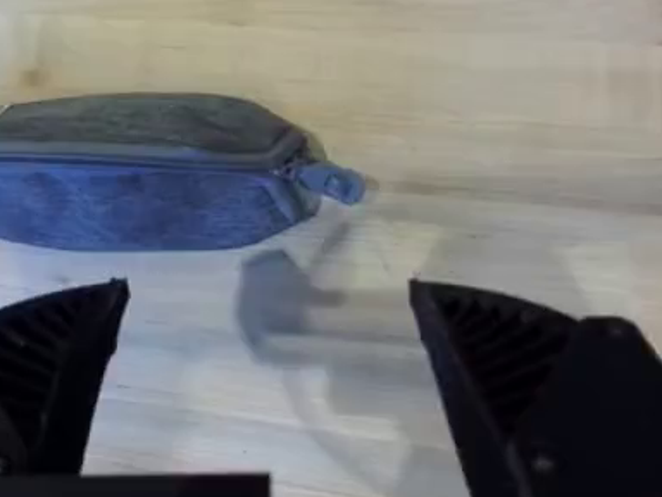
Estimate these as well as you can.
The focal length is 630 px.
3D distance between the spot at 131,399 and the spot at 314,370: 11.7 cm.
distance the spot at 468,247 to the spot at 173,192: 17.1 cm.
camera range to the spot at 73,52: 38.0 cm.
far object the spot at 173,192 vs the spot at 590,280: The spot at 590,280.
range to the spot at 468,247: 37.3 cm.
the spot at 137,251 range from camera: 35.0 cm.
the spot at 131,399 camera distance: 38.6 cm.
